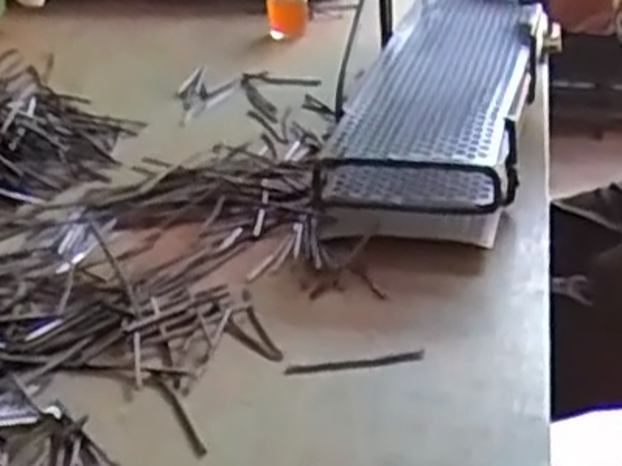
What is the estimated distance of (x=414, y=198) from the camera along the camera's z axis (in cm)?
82.7

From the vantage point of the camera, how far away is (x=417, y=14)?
1.240 metres

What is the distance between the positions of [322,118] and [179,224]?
25.7 cm

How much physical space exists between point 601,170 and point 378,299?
1819 millimetres

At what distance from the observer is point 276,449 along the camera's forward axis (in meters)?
0.625

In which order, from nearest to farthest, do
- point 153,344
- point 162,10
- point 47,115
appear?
1. point 153,344
2. point 47,115
3. point 162,10

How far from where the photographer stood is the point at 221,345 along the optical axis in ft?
2.425

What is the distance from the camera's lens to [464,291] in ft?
2.632

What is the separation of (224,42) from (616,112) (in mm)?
1556

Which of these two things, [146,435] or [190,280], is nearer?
[146,435]

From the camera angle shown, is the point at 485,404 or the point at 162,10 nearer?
the point at 485,404

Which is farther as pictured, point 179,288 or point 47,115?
point 47,115

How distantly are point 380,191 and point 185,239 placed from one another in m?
0.170

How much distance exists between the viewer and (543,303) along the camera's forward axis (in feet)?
2.572

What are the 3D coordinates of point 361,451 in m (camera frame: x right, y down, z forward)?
(0.031, 0.131, 0.629)

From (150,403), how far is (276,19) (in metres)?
0.785

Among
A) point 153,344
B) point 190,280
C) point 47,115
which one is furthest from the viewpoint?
point 47,115

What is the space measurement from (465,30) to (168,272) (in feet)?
1.561

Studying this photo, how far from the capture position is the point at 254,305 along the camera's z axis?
78.9 cm

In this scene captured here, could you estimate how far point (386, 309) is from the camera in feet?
2.580

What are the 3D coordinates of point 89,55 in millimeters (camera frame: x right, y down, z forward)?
(-289, -232, 1330)

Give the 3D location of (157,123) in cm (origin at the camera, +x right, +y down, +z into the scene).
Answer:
(-16.4, -11.8, 109.7)

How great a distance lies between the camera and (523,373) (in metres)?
0.701
